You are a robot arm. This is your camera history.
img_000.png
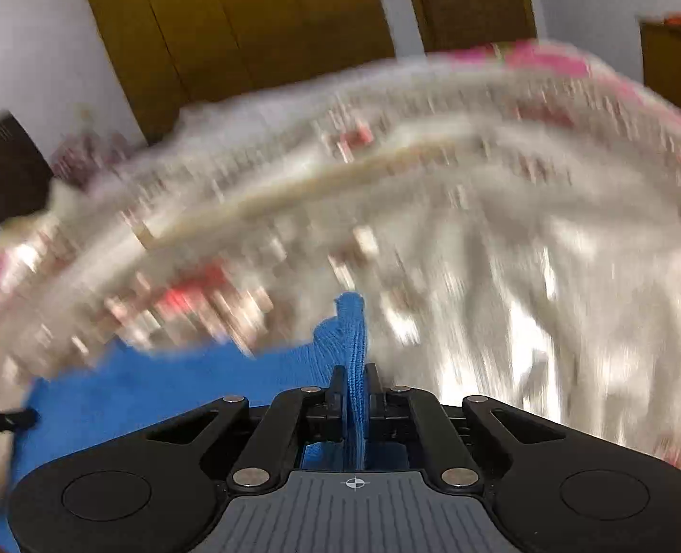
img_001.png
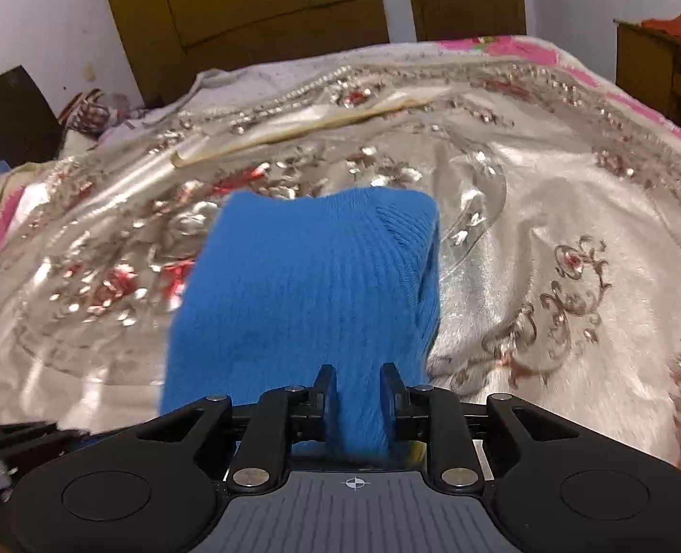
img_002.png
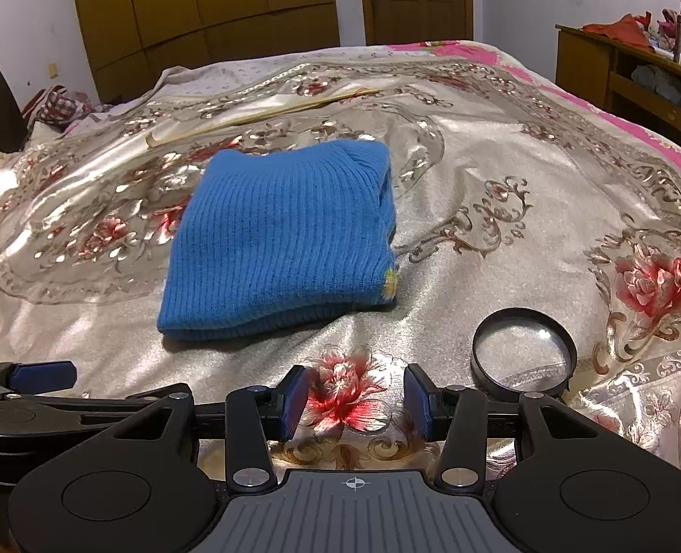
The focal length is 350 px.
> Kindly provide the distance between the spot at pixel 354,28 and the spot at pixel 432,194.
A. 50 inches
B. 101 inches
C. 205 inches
B
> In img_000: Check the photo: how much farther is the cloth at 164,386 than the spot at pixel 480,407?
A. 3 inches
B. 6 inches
B
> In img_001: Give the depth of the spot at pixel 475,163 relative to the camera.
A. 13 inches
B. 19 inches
A
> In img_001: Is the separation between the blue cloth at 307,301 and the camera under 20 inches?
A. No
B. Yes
B
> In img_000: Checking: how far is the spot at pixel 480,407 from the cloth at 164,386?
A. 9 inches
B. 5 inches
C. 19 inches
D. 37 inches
A
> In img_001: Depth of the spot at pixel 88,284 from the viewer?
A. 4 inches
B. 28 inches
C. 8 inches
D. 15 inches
D
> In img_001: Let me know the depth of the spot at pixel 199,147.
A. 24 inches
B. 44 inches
A
